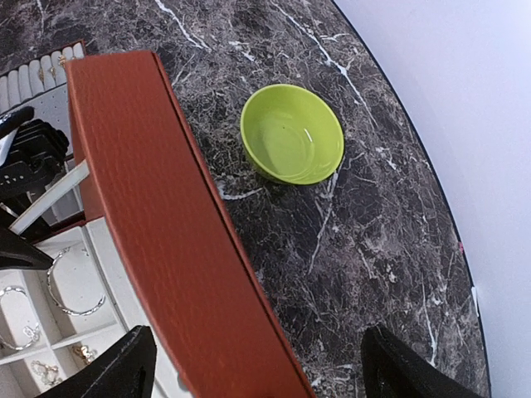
Does the TCP fall short of the green bowl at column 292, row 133 after 110 mm along its heading? Answer yes or no.
=> yes
You're trying to reach the green bowl. Move left or right?
=> right
